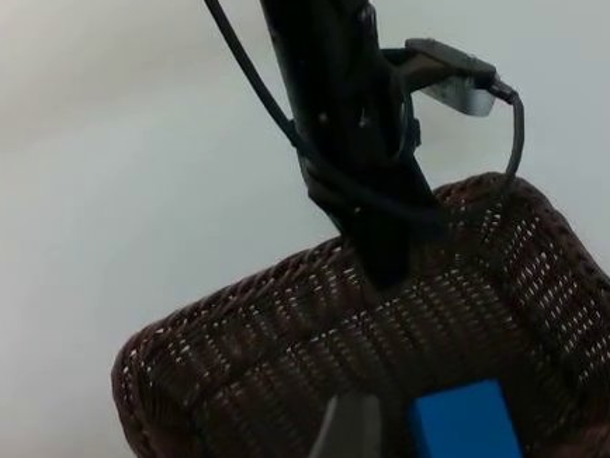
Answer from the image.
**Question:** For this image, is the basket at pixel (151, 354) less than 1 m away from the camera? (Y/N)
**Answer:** Y

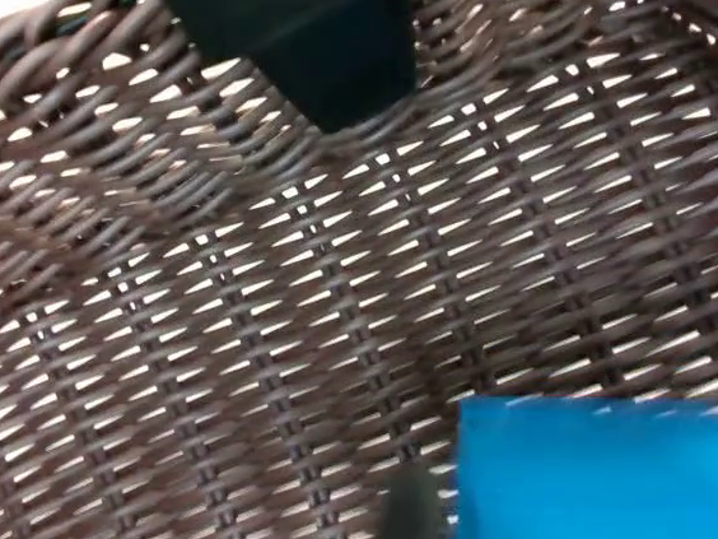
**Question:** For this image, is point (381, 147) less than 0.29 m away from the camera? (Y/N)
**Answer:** Y

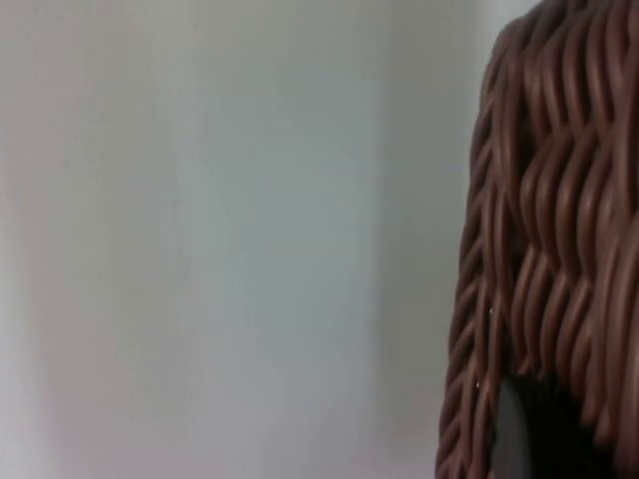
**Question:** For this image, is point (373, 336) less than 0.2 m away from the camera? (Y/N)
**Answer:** N

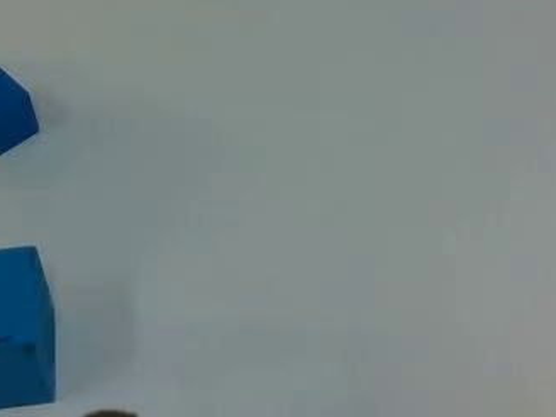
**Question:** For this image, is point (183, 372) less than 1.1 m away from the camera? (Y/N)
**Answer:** Y

